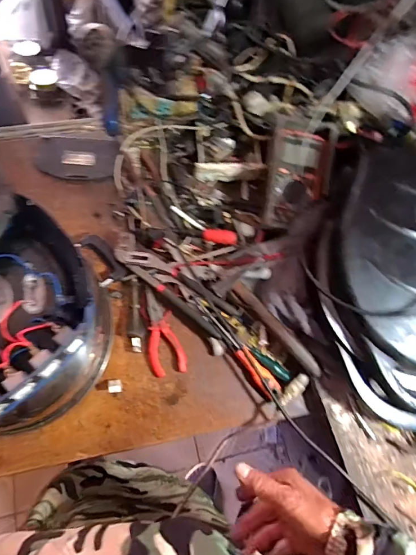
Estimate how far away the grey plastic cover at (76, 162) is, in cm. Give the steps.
Edges: (35, 158), (115, 160)
Real size across the view: about 15.9 cm
Apparent size = sqrt((115 - 35)^2 + (160 - 158)^2) = 80 px
Focal length: about 380 px
Distance = focal length * real size / apparent size = 380 * 15.9 / 80 = 75.5 cm
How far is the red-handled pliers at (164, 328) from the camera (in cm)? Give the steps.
Edges: (145, 287), (165, 377)
Real size across the view: about 15.4 cm
Apparent size = sqrt((165 - 145)^2 + (377 - 287)^2) = 92 px
Distance = focal length * real size / apparent size = 380 * 15.4 / 92 = 63.6 cm
